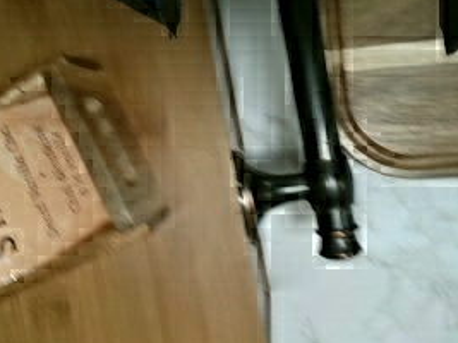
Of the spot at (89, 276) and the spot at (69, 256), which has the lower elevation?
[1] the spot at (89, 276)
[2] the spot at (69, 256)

1

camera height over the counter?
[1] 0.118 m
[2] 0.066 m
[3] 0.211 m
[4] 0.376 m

4

